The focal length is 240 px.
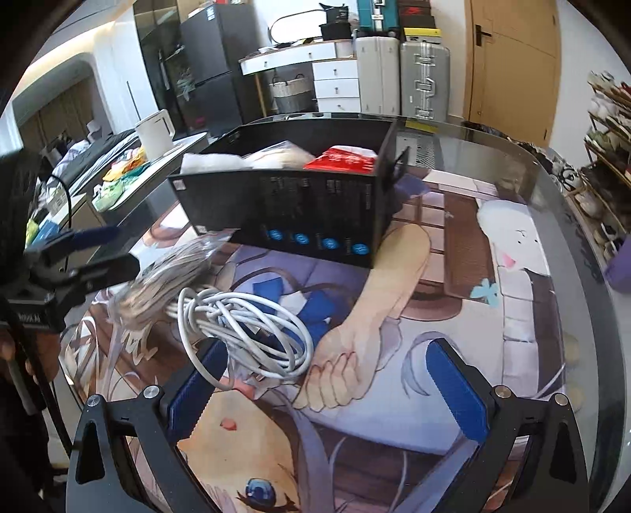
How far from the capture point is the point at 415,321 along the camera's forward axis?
0.14m

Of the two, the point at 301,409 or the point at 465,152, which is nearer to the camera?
the point at 301,409

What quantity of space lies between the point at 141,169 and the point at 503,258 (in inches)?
49.15

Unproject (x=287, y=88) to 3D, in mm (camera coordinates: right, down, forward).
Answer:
(-320, -1475, 1506)

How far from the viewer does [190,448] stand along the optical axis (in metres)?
0.10

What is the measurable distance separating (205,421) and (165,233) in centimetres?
21.8

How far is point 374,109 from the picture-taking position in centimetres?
149.8

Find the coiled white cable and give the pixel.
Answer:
[245, 328]

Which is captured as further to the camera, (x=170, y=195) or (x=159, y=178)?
(x=159, y=178)

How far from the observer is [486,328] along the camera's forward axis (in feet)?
0.43

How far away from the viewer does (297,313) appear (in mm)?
156

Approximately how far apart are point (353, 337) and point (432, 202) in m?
0.16

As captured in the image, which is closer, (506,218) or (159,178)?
(506,218)

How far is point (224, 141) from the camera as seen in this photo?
214 mm

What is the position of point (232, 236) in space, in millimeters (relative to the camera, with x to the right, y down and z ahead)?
(-83, -32, 199)

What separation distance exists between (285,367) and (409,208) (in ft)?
0.57

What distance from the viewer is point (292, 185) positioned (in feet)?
0.45

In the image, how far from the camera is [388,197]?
177 millimetres
